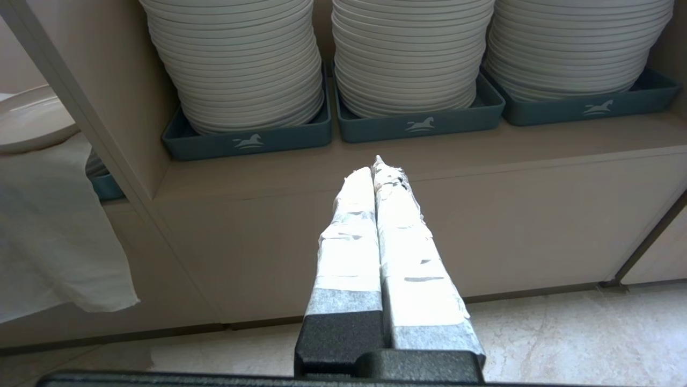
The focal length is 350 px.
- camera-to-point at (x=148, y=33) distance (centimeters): 51
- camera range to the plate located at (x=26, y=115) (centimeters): 52
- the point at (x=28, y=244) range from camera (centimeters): 49
